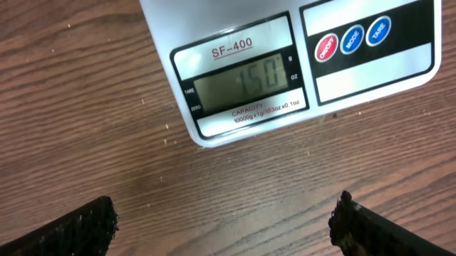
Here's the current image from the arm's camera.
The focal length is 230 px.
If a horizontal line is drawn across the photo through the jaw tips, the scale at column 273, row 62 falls above it.
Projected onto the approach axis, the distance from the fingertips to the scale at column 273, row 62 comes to 62 millimetres.
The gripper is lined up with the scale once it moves 25 millimetres to the right and 48 millimetres up.
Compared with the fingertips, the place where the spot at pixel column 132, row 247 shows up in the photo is lower.
